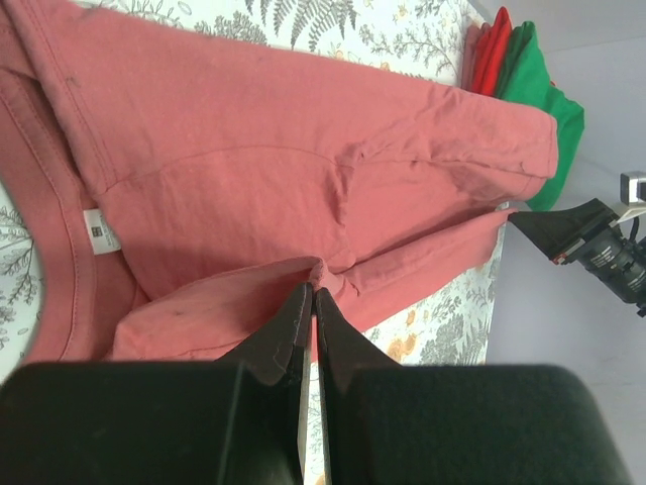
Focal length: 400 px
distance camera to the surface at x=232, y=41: 26 centimetres
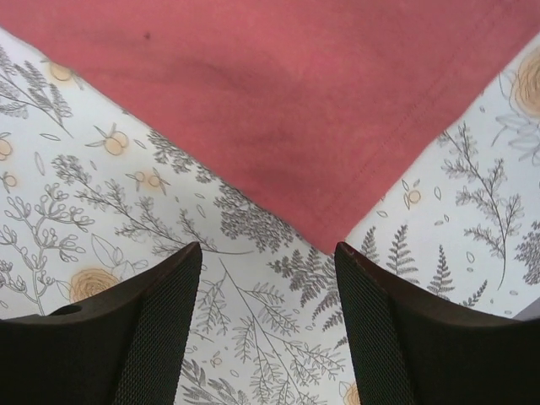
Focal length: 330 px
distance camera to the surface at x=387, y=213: 20 centimetres
